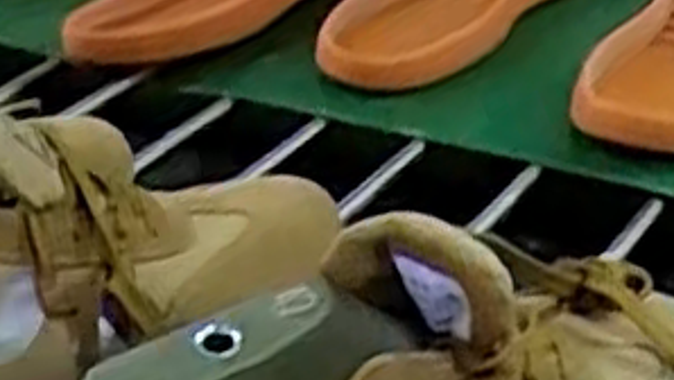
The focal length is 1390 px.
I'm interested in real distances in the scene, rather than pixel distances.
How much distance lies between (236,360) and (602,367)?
0.160m

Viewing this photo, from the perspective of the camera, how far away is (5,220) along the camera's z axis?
0.598 metres

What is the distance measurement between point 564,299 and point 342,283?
111 millimetres

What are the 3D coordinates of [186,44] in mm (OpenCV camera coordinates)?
(-104, -101, 962)

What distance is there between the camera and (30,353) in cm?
60.1

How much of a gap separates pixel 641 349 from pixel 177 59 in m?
0.485

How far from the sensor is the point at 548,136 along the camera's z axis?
2.796 feet

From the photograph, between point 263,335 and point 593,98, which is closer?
point 263,335

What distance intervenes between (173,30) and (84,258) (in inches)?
14.72

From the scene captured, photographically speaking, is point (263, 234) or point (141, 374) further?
point (263, 234)

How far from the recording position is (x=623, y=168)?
837 millimetres

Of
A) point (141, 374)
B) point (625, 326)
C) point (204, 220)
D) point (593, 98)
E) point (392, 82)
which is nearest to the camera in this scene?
point (141, 374)

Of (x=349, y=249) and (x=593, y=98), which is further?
(x=593, y=98)

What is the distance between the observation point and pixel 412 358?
0.500 meters

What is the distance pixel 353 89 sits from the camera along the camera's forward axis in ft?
2.990

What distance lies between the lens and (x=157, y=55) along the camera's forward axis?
95.2 cm

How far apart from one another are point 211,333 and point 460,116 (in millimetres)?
409

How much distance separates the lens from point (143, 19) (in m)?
1.001

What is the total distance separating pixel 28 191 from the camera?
607 millimetres

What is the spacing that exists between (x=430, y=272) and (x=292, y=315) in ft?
0.167

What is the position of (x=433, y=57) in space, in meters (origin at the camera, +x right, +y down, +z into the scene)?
(0.063, -0.086, 0.917)

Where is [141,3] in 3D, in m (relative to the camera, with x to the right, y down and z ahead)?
(-0.144, -0.138, 1.023)

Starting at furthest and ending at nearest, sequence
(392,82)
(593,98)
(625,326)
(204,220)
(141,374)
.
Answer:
(392,82)
(593,98)
(204,220)
(625,326)
(141,374)
